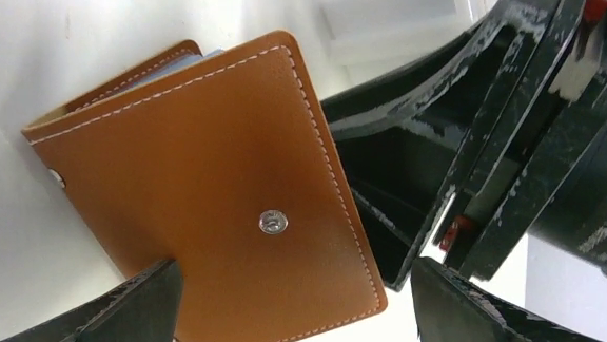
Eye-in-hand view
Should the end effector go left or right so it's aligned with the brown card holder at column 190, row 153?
left
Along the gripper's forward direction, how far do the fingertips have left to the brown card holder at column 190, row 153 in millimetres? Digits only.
13
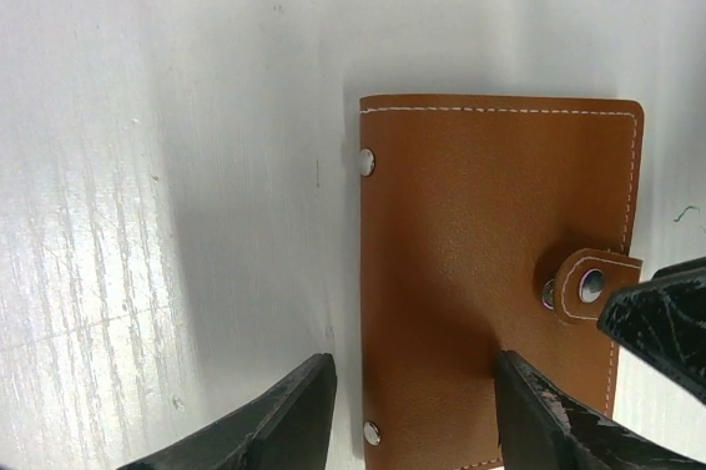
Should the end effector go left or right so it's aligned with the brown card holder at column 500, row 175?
right
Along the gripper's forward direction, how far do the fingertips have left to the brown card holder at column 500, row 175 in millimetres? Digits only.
31
